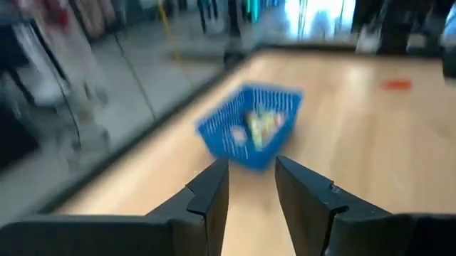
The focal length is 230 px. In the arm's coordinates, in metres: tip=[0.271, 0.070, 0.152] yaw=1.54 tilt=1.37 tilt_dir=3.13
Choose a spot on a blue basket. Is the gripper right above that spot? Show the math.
Blue basket: pixel (257, 97)
Going straight down, the gripper lands: below the picture
Error right in the picture ≈ 0.028 m
Error up in the picture ≈ 0.300 m
Picture right, in the arm's axes = (cos(yaw), sin(yaw)) = (cos(1.54), sin(1.54)) = (0.031, 1.000)
Picture up, in the arm's axes = (-sin(yaw), cos(yaw)) = (-1.000, 0.031)
Move = error right × picture right + error up × picture up = 0.028 × (0.031, 1.000) + 0.300 × (-1.000, 0.031) = (-0.299, 0.037) m
Target = tip + move = (0.271, 0.070) + (-0.299, 0.037) = (-0.028, 0.107) m
Length of the move = √((-0.299)² + 0.037²) = 0.301 m
Lined up (within 0.02 m)? 0.301 ≥ 0.02, so no
